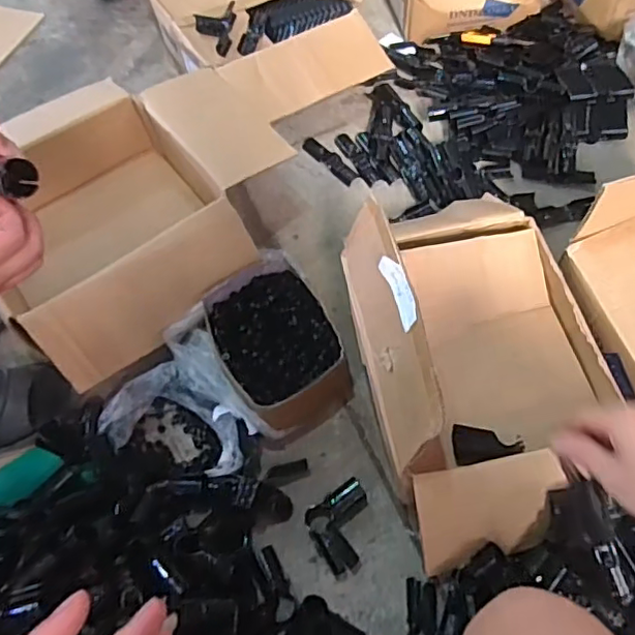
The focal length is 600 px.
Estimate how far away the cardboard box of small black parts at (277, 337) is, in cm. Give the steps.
Endpoints: (235, 275), (321, 422)
Actual size ≈ 24.4 cm
Size in the image = √((321 − 235)² + (422 − 275)²) = 170 px
Distance = focal length × actual size / size in the image = 600 × 24.4 / 170 = 86.1 cm
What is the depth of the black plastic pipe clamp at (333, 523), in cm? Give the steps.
Endpoints: (340, 485), (340, 579)
Actual size ≈ 11.5 cm
Size in the image = 579 − 485 = 94 px
Distance = focal length × actual size / size in the image = 600 × 11.5 / 94 = 73.4 cm
